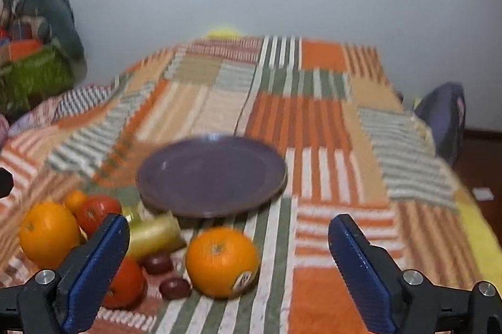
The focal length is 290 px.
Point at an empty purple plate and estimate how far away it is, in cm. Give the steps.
Location: (213, 174)
Opposite edges: (136, 180), (286, 171)
Size in pixels = sqrt((286 - 136)**2 + (180 - 171)**2) = 150 px
Actual size ~ 19.3 cm
Depth = focal length * actual size / size in pixels = 290 * 19.3 / 150 = 37.3 cm
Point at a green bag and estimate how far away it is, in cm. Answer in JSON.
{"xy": [25, 77], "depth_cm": 123.2}
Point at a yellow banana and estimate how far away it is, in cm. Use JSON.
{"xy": [153, 235], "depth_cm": 26.7}
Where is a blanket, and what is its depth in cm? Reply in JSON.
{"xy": [330, 301], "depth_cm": 20.9}
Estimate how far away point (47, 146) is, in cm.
44.3
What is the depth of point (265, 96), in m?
0.570
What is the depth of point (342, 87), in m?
0.588
